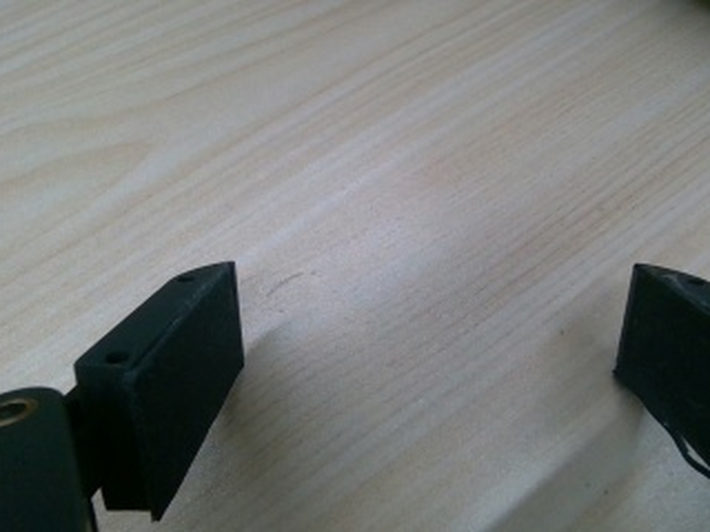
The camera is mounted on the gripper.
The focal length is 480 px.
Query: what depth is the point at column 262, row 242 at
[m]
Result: 0.120
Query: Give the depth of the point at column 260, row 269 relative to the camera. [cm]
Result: 11.7
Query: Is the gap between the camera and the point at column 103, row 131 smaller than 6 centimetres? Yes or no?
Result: no
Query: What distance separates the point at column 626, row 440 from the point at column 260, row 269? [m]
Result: 0.087
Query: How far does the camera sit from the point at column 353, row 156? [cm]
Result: 13.1
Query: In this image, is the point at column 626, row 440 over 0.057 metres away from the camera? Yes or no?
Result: yes
